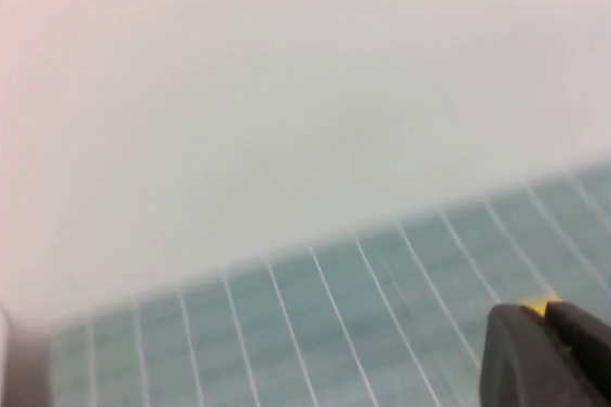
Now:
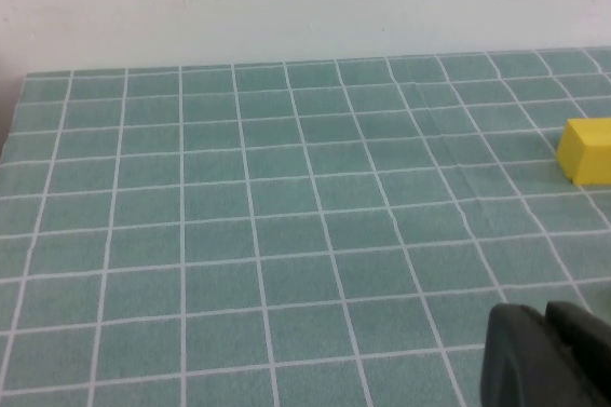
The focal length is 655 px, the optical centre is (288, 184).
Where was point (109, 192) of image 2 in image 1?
out of view
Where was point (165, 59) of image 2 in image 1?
[166, 283]
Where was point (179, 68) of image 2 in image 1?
[180, 289]
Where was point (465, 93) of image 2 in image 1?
[431, 263]
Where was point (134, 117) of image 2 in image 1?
[152, 359]
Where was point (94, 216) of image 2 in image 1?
out of view
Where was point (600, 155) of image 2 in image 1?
hidden
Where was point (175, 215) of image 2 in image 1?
out of view
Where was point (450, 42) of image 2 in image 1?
[409, 207]
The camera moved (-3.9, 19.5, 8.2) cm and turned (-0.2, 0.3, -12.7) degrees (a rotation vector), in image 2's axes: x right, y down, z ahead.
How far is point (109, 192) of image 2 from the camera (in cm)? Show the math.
Same point in image 1: out of view, so can't triangulate
Depth ≈ 48.8 cm
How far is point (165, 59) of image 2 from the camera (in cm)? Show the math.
Same point in image 1: (166, 283)
Lens distortion: small
Corrected for the turn = (166, 283) rotated by (0.2, -0.3, 12.7) degrees = (144, 251)
Disparity in y = 251 − 59 = 192 px
Pixels from centre = 251 − 184 = 67 px
Depth = (focal length × move down − pixels from centre × move ahead) / disparity = (655 × 19.5 − 67 × 8.2) / 192 = (12772.5 − 549.4) / 192 = 12223.1 / 192 = 63.7 cm
